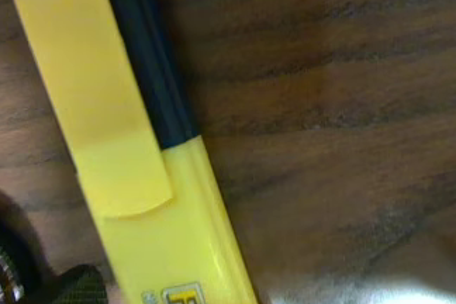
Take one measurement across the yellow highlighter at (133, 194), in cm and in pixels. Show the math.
True span ≈ 2.4 cm
Edge pixels: (90, 209), (210, 169)
Apparent span = √((210 - 90)² + (209 - 169)²) = 126 px
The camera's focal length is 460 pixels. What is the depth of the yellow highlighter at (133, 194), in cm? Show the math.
Depth = focal length × true span / apparent span = 460 × 2.4 / 126 = 8.8 cm
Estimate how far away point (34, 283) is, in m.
0.10
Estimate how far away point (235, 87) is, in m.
0.09
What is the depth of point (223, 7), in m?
0.09
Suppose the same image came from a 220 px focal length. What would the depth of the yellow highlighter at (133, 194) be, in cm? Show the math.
Depth = focal length × true span / apparent span = 220 × 2.4 / 126 = 4.2 cm
